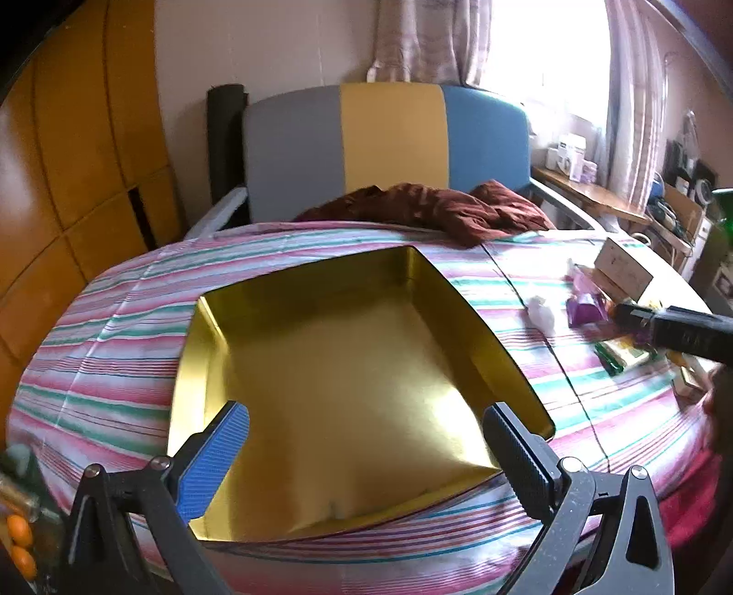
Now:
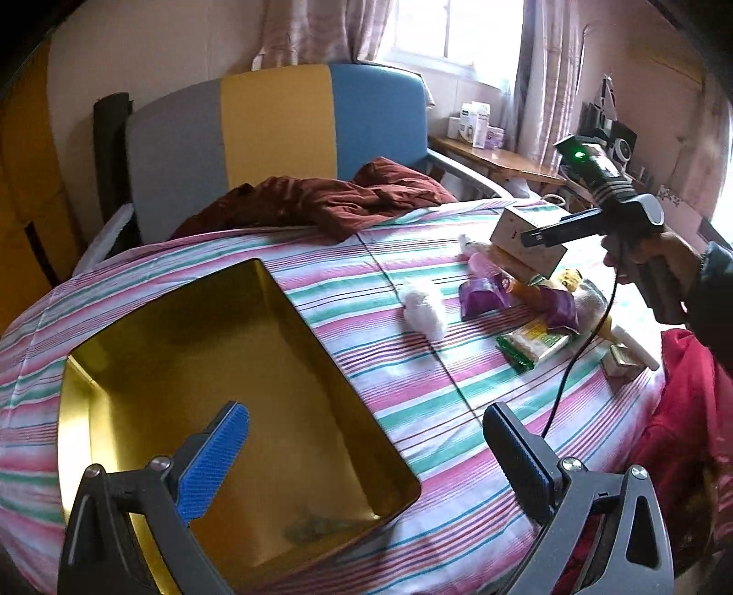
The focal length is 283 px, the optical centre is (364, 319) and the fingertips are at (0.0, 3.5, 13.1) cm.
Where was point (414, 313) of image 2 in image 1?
[537, 312]
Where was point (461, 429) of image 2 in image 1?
[568, 408]
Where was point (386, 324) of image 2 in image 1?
[512, 319]
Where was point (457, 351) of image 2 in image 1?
[566, 349]
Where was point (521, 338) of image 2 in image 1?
[614, 346]
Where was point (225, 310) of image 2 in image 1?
[362, 288]
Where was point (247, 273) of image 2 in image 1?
[397, 257]
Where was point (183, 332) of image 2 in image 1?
[312, 301]
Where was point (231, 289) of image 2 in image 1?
[375, 270]
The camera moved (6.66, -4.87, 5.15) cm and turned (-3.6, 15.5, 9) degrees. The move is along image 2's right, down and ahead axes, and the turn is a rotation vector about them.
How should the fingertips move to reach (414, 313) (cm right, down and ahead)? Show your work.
Match in image 1: (537, 312)
Lens distortion: too large to triangulate
Estimated depth ≈ 28.7 cm
Right of the camera = (x − centre x) × depth / focal length = (414 − 364) × 28.7 / 283 = 5.1 cm
Down from the camera = (y − centre y) × depth / focal length = (313 − 319) × 28.7 / 283 = -0.6 cm
From the fingertips = (right, down, depth) − fingertips = (5.1, -0.6, 28.7) − (0.0, 3.5, 13.1) = (5.1, -4.1, 15.6) cm
Between the fingers? no
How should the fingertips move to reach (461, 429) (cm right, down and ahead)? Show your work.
Match in image 1: (568, 408)
Lens distortion: large, but it mostly cancels out here
Corrected for the turn = (568, 408) rotated by (3.6, -15.5, -9) degrees = (475, 356)
Parallax in y = 356 − 429 = -73 px
Pixels from centre = 356 − 319 = 37 px
Depth = (focal length × move down − pixels from centre × move ahead) / parallax = (283 × (-4.87) − 37 × 5.15) / (-73) = (-1378.21 − 190.55) / (-73) = -1568.76 / (-73) = 21.5 cm
Right of the camera ≈ 8.1 cm
Down from the camera ≈ 9.2 cm
From the fingertips = (right, down, depth) − fingertips = (8.1, 9.2, 21.5) − (0.0, 3.5, 13.1) = (8.1, 5.7, 8.4) cm
Between the fingers? no
